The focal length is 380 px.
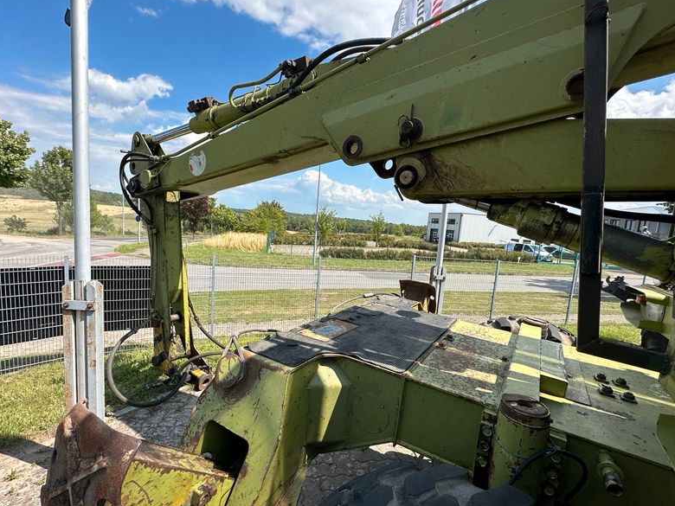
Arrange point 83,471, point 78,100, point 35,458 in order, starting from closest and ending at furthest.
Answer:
point 83,471
point 78,100
point 35,458

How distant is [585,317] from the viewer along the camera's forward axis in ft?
4.72

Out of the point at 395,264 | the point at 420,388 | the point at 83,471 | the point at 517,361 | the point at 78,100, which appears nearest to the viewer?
the point at 83,471

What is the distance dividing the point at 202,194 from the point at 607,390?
12.7ft

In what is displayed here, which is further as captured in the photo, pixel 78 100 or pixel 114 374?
pixel 114 374

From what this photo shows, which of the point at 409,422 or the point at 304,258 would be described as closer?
the point at 409,422

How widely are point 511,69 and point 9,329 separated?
6.78 metres

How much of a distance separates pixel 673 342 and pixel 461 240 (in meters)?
57.4

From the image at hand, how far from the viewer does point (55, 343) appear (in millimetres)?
7072

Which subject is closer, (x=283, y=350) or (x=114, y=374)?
(x=283, y=350)

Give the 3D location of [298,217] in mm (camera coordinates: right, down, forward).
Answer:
(-7890, -7262, 79795)

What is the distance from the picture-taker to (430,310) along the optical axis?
4649mm

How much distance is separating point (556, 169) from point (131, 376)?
18.9 feet

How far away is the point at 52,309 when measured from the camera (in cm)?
580

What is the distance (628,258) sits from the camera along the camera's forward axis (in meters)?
1.75

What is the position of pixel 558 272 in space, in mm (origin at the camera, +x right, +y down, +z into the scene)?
(14891, 1307, 25439)

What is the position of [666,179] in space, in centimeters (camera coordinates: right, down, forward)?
(131, -29, 151)

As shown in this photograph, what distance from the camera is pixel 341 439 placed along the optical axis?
205cm

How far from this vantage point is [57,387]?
16.0 feet

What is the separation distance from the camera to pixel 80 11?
9.34ft

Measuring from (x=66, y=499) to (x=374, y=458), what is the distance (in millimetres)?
2826

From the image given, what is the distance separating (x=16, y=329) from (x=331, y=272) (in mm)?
14078

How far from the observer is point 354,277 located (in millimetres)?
17010
